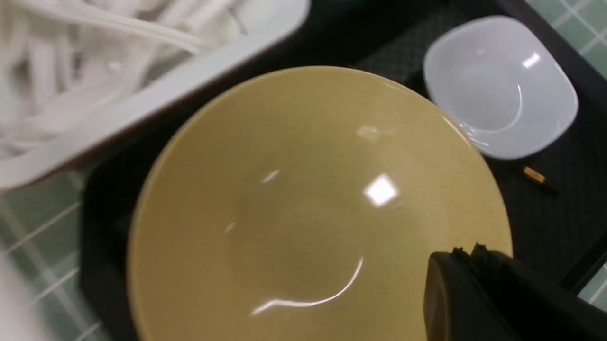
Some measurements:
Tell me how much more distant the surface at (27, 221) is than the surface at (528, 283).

22 cm

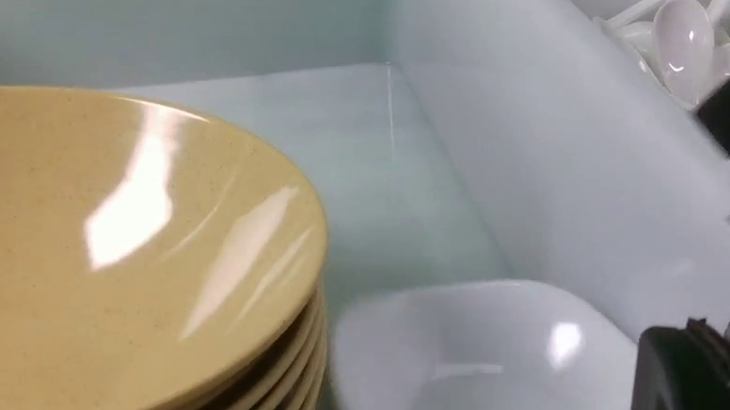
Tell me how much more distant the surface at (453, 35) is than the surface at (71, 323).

19 cm

